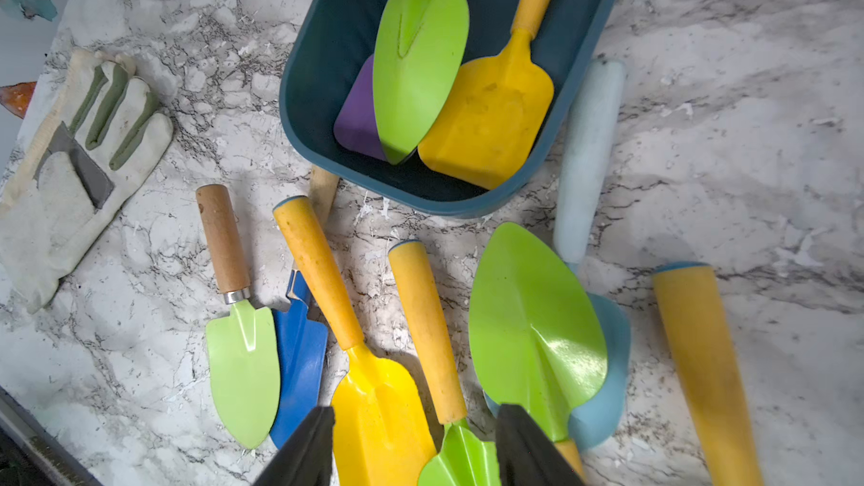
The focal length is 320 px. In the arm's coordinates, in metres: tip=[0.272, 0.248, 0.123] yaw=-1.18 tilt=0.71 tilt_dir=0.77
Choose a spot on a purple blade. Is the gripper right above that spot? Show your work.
Purple blade: pixel (359, 118)
Going straight down, the gripper lands at: (458, 372)
Offset right in the image: about -0.068 m
Offset up in the image: about 0.159 m
Image right, in the arm's axes = (cos(yaw), sin(yaw)) = (cos(-1.18), sin(-1.18)) = (0.381, -0.925)
Image up, in the arm's axes = (-sin(yaw), cos(yaw)) = (0.925, 0.381)
Move = offset right * image right + offset up * image up = -0.068 * (0.381, -0.925) + 0.159 * (0.925, 0.381) = (0.121, 0.123) m
Target = tip + move = (0.272, 0.248) + (0.121, 0.123) = (0.393, 0.371) m
Distance to move = sqrt(0.121^2 + 0.123^2) = 0.173 m
Lined up (within 0.02 m)? 0.173 >= 0.02, so no
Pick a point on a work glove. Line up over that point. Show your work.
Work glove: pixel (73, 167)
Going straight down, the gripper lands at: (458, 372)
Offset right in the image: about -0.396 m
Offset up in the image: about 0.164 m
Image right, in the arm's axes = (cos(yaw), sin(yaw)) = (cos(-1.18), sin(-1.18)) = (0.381, -0.925)
Image up, in the arm's axes = (-sin(yaw), cos(yaw)) = (0.925, 0.381)
Move = offset right * image right + offset up * image up = -0.396 * (0.381, -0.925) + 0.164 * (0.925, 0.381) = (0.001, 0.429) m
Target = tip + move = (0.272, 0.248) + (0.001, 0.429) = (0.273, 0.677) m
Distance to move = sqrt(0.001^2 + 0.429^2) = 0.429 m
Lined up before moving (within 0.02 m)? 0.429 >= 0.02, so no
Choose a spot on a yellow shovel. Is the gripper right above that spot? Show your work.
Yellow shovel: pixel (486, 108)
Going straight down, the gripper lands at: (458, 372)
Offset right in the image: about 0.021 m
Offset up in the image: about 0.156 m
Image right, in the arm's axes = (cos(yaw), sin(yaw)) = (cos(-1.18), sin(-1.18)) = (0.381, -0.925)
Image up, in the arm's axes = (-sin(yaw), cos(yaw)) = (0.925, 0.381)
Move = offset right * image right + offset up * image up = 0.021 * (0.381, -0.925) + 0.156 * (0.925, 0.381) = (0.152, 0.040) m
Target = tip + move = (0.272, 0.248) + (0.152, 0.040) = (0.424, 0.288) m
Distance to move = sqrt(0.152^2 + 0.040^2) = 0.157 m
Lined up (within 0.02 m)? 0.157 >= 0.02, so no
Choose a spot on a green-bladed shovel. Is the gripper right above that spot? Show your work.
Green-bladed shovel: pixel (417, 59)
Going straight down, the gripper lands at: (458, 372)
Offset right in the image: about -0.014 m
Offset up in the image: about 0.163 m
Image right, in the arm's axes = (cos(yaw), sin(yaw)) = (cos(-1.18), sin(-1.18)) = (0.381, -0.925)
Image up, in the arm's axes = (-sin(yaw), cos(yaw)) = (0.925, 0.381)
Move = offset right * image right + offset up * image up = -0.014 * (0.381, -0.925) + 0.163 * (0.925, 0.381) = (0.145, 0.075) m
Target = tip + move = (0.272, 0.248) + (0.145, 0.075) = (0.417, 0.323) m
Distance to move = sqrt(0.145^2 + 0.075^2) = 0.163 m
Lined up (within 0.02 m)? 0.163 >= 0.02, so no
